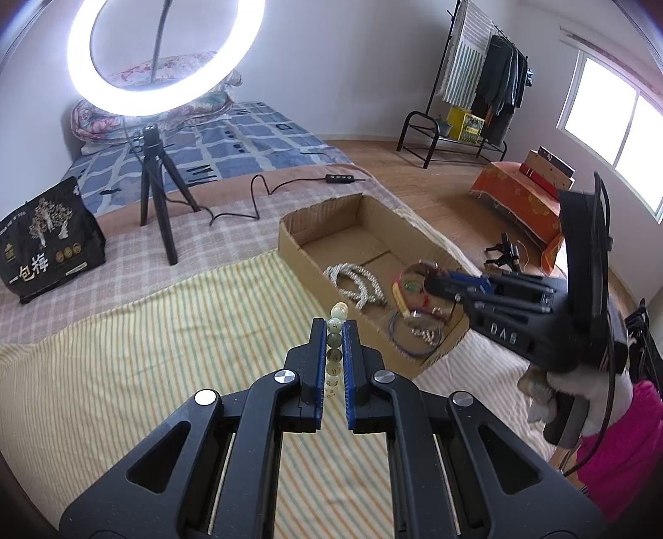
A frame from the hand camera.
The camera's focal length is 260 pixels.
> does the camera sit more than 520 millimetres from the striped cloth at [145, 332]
no
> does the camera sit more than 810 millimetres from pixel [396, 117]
yes
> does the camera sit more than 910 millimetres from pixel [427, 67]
yes
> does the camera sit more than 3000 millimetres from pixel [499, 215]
no
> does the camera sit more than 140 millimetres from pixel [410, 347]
yes
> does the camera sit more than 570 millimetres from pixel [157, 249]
no
